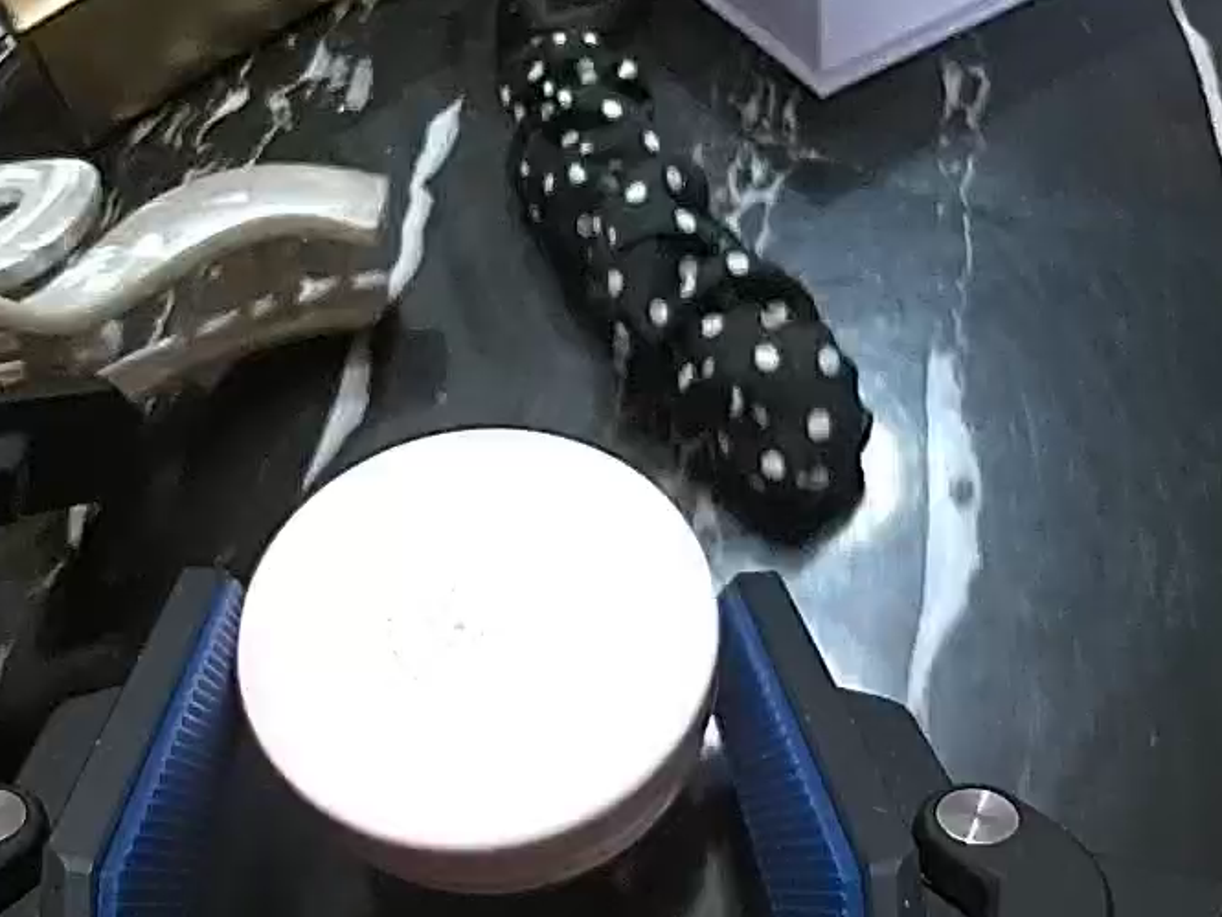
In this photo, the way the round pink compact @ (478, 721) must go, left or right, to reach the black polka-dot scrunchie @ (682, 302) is right.
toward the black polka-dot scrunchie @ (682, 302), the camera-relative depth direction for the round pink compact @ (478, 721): farther
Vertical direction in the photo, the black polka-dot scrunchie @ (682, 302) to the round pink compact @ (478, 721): down.
